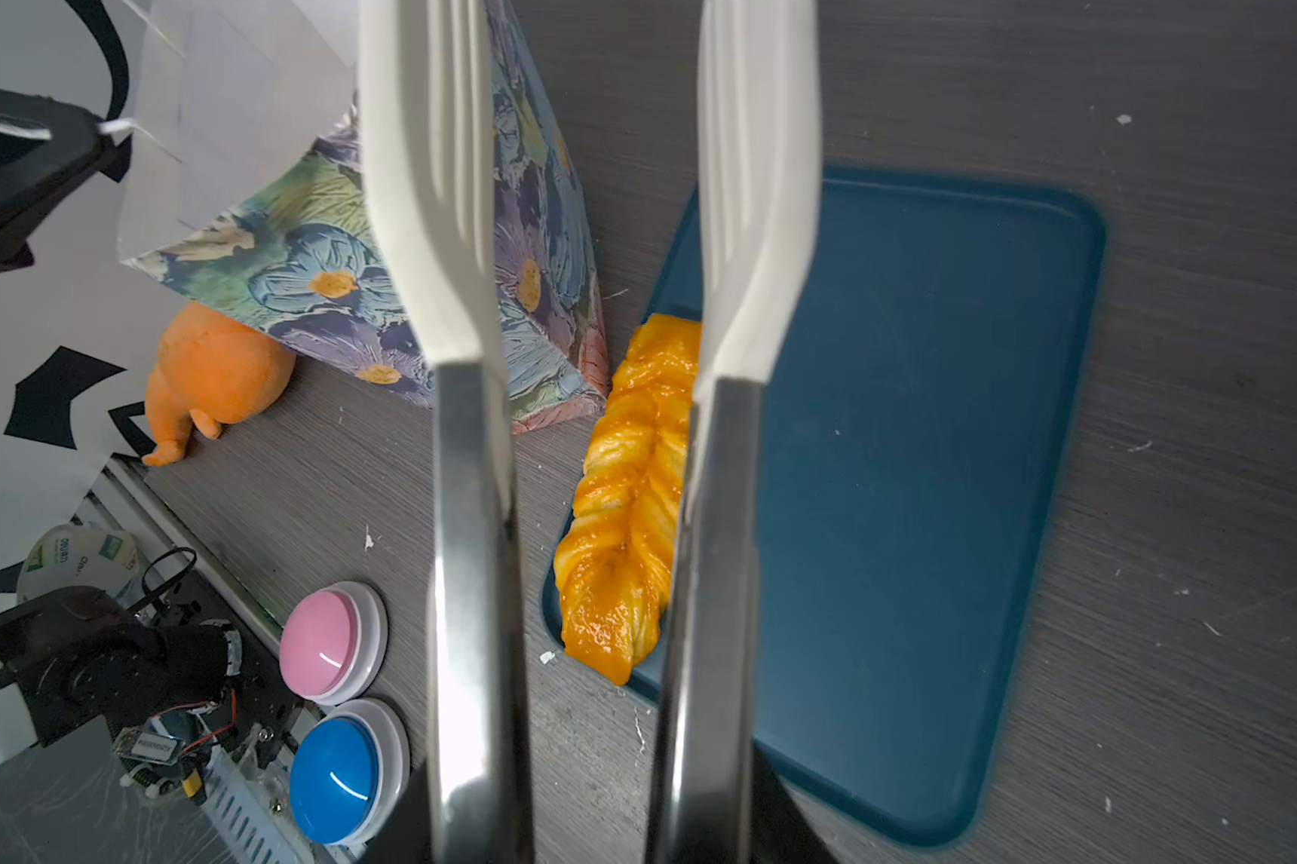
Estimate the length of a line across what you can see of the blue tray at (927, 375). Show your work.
Physical size ≈ 38.0 cm
Edge pixels: (829, 804), (971, 180)
Apparent size = √((971 - 829)² + (804 - 180)²) = 640 px
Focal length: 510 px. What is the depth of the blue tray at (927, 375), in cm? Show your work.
Depth = focal length × physical size / apparent size = 510 × 38.0 / 640 = 30.3 cm
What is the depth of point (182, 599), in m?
0.479
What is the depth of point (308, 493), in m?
0.480
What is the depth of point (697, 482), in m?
0.064
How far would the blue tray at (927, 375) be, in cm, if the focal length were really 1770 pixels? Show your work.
Depth = focal length × physical size / apparent size = 1770 × 38.0 / 640 = 105.1 cm
